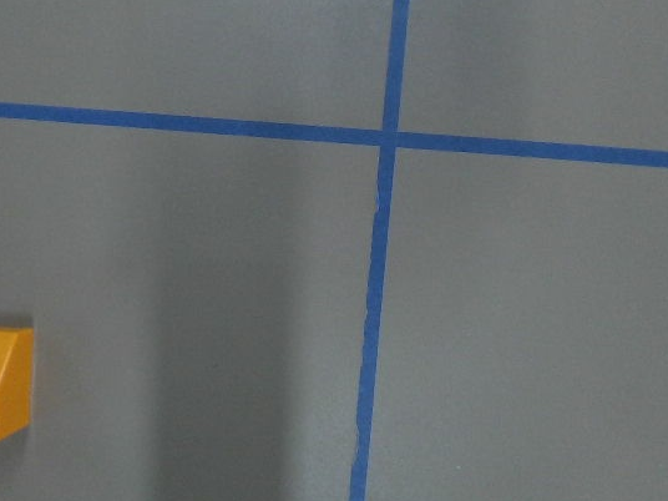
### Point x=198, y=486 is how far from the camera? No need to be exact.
0.37 m

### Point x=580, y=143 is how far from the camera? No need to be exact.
0.36 m

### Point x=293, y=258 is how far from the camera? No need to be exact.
0.37 m

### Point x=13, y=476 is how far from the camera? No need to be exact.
0.38 m

